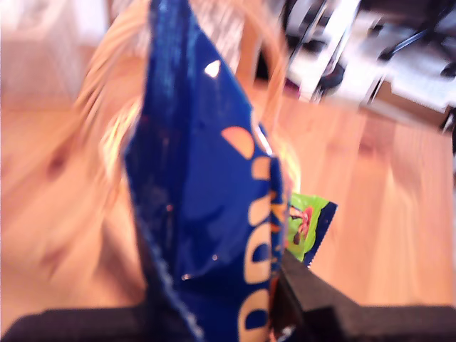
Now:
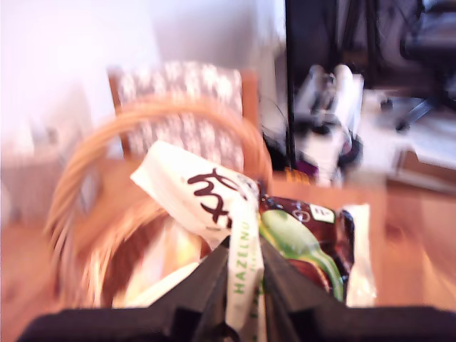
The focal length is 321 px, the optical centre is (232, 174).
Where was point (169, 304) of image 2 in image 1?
on the gripper
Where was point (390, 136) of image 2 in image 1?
[371, 63]
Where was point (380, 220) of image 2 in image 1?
[357, 139]
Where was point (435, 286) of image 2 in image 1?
[393, 196]
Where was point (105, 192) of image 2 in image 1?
hidden
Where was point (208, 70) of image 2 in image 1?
out of view
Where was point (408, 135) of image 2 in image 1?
[388, 64]
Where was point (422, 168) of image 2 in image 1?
[392, 99]
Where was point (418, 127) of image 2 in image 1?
[400, 59]
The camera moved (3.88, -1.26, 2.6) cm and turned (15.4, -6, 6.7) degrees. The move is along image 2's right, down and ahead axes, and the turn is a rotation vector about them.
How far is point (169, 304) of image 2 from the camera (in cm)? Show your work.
Match in image 1: it moves with the camera, so can't triangulate
Depth by eye ≈ 8.0 cm
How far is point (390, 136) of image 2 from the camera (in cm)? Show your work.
Match in image 1: (371, 63)
Lens distortion: small
Corrected for the turn = (371, 63) rotated by (-15.4, 6, -6.7) degrees = (394, 133)
Disparity in x = 394 - 390 = 4 px, too small to triangulate
Depth by eye ≈ 181.2 cm
